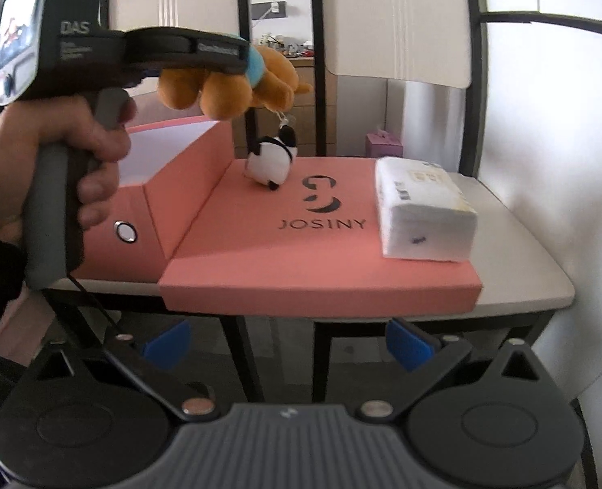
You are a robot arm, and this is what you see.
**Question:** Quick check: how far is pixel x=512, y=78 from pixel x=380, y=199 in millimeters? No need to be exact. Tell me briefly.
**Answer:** Somewhere around 385 millimetres.

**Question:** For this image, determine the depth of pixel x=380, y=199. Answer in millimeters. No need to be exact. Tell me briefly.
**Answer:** Depth: 301 millimetres.

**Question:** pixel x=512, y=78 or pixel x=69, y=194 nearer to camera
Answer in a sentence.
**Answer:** Pixel x=69, y=194 is closer.

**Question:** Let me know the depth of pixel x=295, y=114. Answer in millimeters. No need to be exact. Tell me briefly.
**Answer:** Maybe 982 millimetres.

